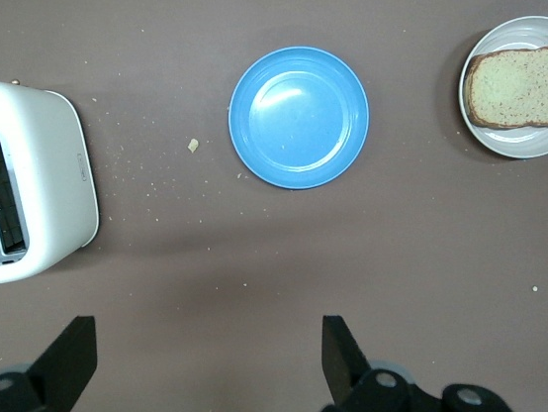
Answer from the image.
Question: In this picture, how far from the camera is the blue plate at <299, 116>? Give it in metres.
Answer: It's about 0.555 m away.

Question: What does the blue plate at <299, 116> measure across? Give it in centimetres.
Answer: Something like 19.9 cm.

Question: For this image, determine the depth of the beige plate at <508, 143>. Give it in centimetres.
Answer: Close to 56.5 cm.

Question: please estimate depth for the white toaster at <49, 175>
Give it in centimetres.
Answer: Estimated at 43.1 cm.

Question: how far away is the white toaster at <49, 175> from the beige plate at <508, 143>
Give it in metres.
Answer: roughly 0.633 m

